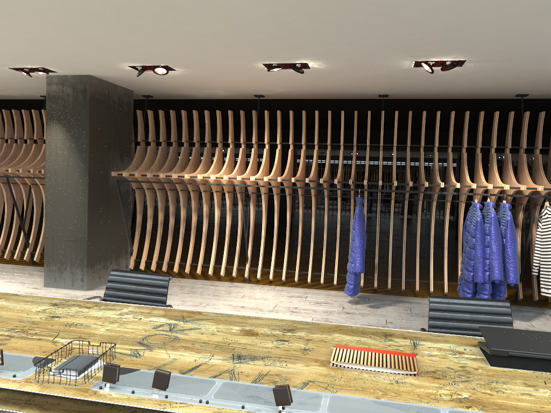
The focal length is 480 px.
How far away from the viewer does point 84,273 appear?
6.18 m

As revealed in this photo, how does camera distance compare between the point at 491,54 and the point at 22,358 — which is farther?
the point at 491,54

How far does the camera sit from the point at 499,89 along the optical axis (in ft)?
20.2

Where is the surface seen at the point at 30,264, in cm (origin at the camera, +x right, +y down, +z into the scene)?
(-399, 108, 777)

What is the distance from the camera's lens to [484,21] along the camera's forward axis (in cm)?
360

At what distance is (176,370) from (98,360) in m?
0.35

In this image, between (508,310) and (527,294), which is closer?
(508,310)

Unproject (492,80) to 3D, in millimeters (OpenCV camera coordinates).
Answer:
(2555, -1389, 5616)

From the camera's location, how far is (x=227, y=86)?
658cm

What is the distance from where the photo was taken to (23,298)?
295 centimetres

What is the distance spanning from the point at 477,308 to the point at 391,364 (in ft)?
3.61

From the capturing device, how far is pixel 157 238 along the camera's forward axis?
24.0 feet

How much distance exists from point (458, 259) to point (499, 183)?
117 centimetres

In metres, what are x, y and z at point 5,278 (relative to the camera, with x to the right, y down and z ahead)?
(-3.80, 1.13, 6.71)

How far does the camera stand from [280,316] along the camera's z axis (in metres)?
5.33

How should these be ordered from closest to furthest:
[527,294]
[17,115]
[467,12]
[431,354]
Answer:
[431,354] → [467,12] → [527,294] → [17,115]

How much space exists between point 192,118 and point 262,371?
9.99 m

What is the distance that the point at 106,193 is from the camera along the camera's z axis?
654 cm

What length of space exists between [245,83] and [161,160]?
1.92 m

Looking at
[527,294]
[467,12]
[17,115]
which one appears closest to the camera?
[467,12]

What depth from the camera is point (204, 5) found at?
344cm

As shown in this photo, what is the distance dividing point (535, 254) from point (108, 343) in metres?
5.35

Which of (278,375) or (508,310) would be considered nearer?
(278,375)
